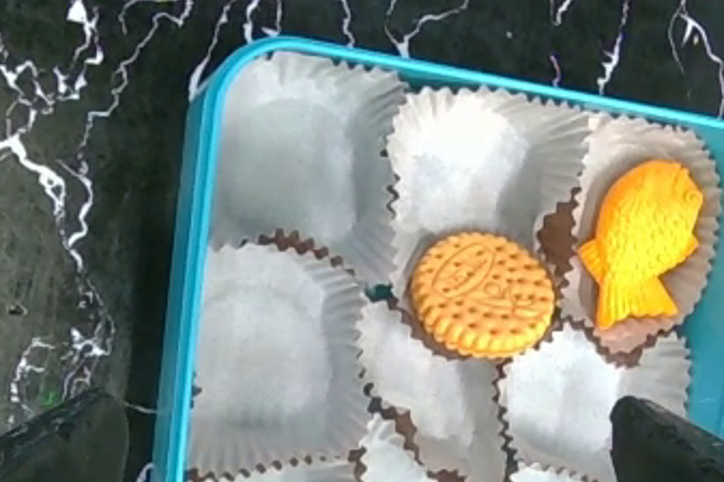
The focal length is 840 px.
I need the approach-axis distance from the fingertips to the blue tin located at (x=183, y=429). No need to be exact.
Answer: 4 centimetres
Is the blue tin located at (x=183, y=429) positioned to the left or right of the gripper in this frame?
Answer: Left
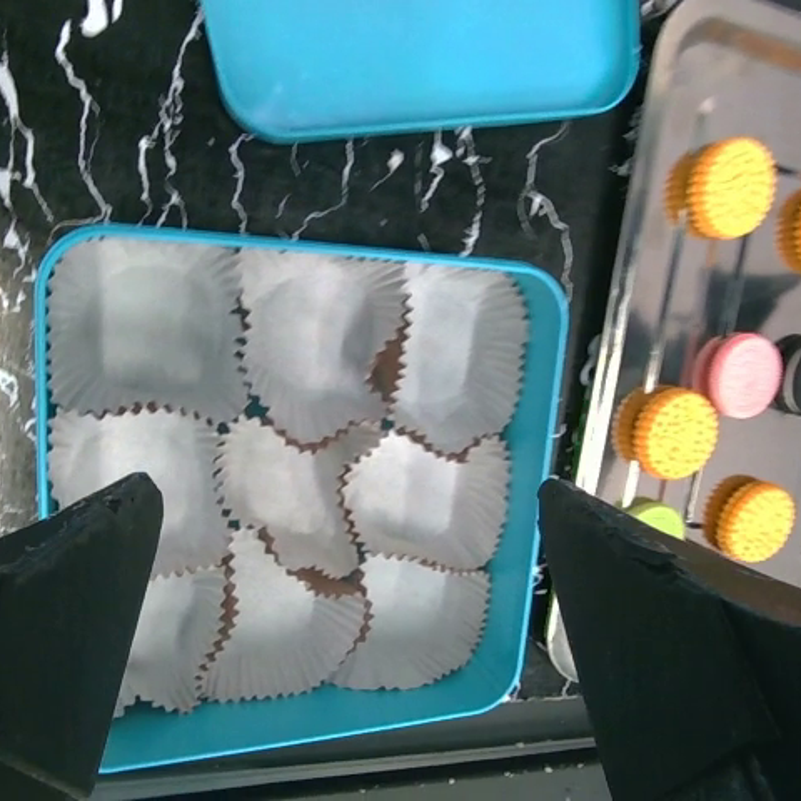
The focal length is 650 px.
I need the approach-axis distance from the fingertips to the tray located at (x=659, y=100). No need to be exact.
Answer: 22 centimetres
Is the tray located at (x=659, y=100) positioned to the left or right of the gripper in this frame?
Answer: Right
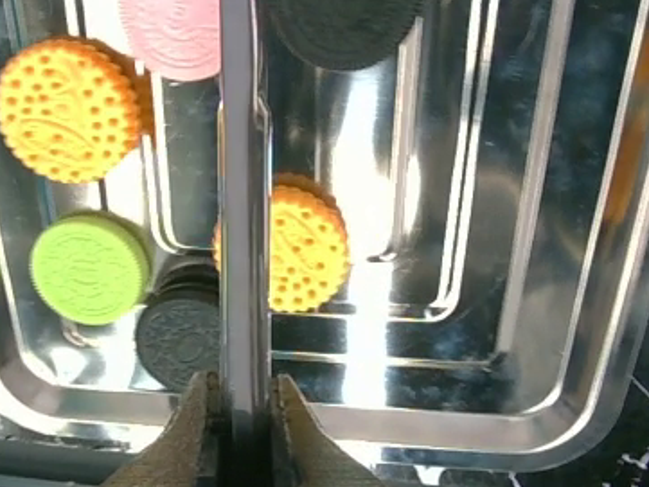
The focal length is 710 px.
I need the approach-axis distance from the fingertips to the steel tray located at (x=520, y=130). No need to be exact.
Answer: 11 centimetres
Is the steel tray located at (x=520, y=130) positioned to the left or right of the gripper in this frame?
Answer: Right
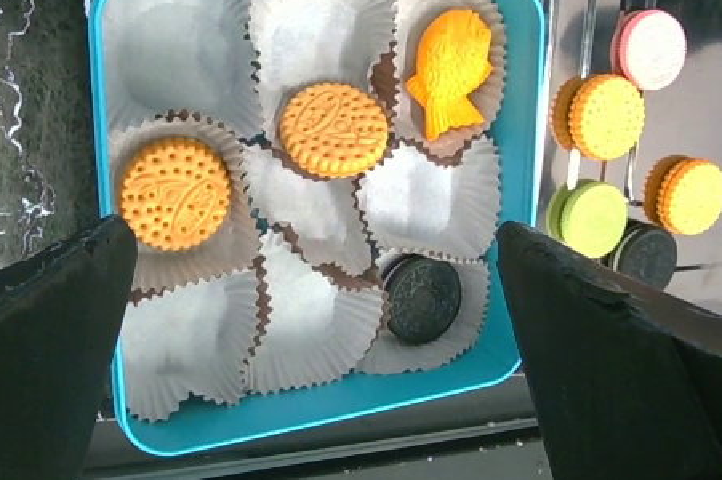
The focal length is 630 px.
I need the approach-axis distance from the fingertips to the blue box located at (x=101, y=112). No need to be exact.
Answer: 6 centimetres
Is the blue box located at (x=101, y=112) positioned to the left or right of the gripper in this frame?
Answer: Left
